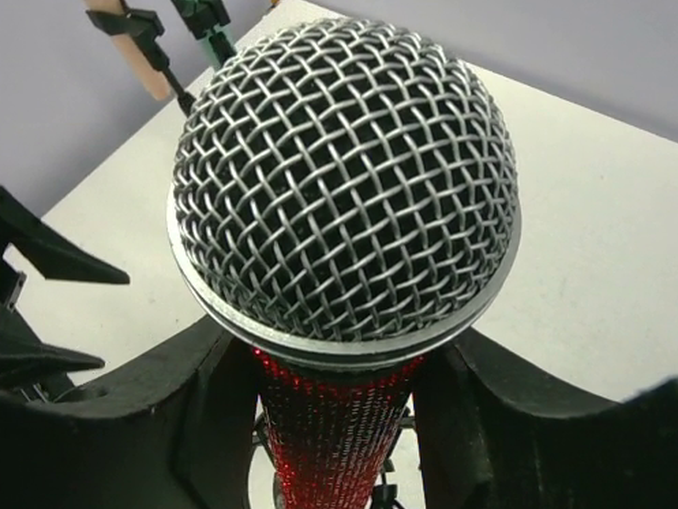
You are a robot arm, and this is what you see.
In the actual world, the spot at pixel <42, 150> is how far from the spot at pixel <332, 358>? 917 mm
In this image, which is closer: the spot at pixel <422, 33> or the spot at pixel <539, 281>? the spot at pixel <539, 281>
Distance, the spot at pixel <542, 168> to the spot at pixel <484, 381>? 636 mm
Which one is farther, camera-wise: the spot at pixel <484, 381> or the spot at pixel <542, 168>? the spot at pixel <542, 168>
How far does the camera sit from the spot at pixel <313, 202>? 79 mm
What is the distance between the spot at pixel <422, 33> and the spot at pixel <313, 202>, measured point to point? 832 mm
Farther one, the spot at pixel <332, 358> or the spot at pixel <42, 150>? the spot at pixel <42, 150>
